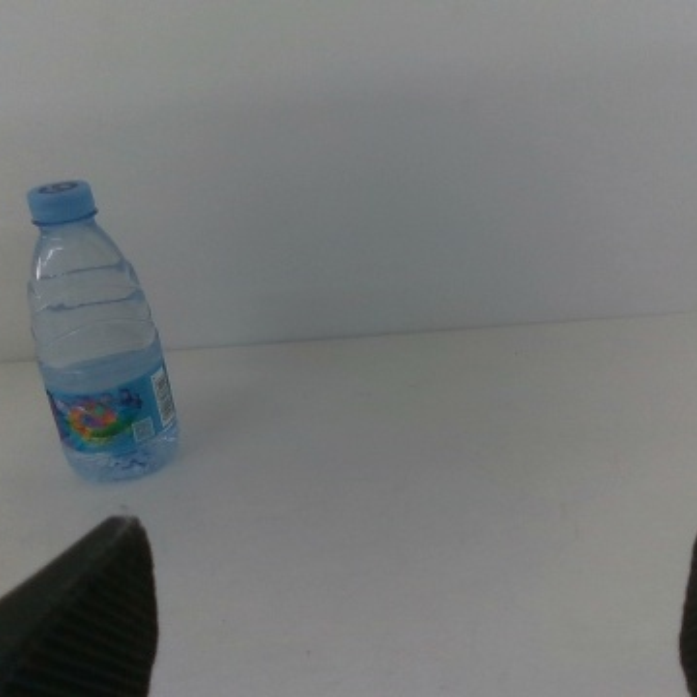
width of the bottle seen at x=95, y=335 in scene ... 2.5 in.
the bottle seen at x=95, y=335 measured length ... 6.6 in.
